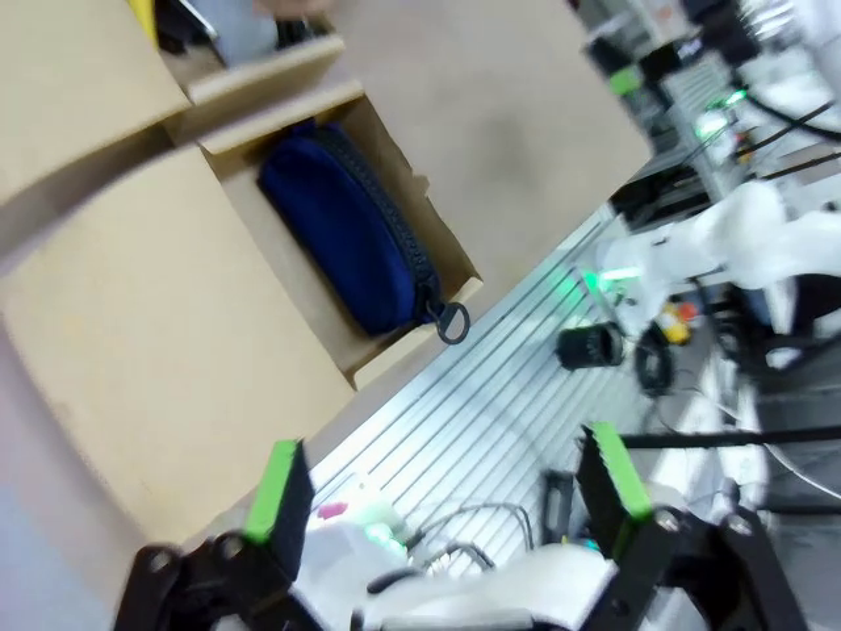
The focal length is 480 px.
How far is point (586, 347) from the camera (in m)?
0.808
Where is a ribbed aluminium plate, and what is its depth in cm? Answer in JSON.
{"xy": [494, 413], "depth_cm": 76.3}
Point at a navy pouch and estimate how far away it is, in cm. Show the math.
Location: (317, 180)
Endpoints: (286, 138), (419, 322)
Size in the image = √((419 - 286)² + (322 - 138)²) = 227 px
True size ≈ 21.5 cm
Depth = focal length · true size / size in the image = 480 · 21.5 / 227 = 45.5 cm
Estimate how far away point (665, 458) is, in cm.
88.7
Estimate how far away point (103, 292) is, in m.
0.287
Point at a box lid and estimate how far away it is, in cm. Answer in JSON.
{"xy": [159, 335], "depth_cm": 30.6}
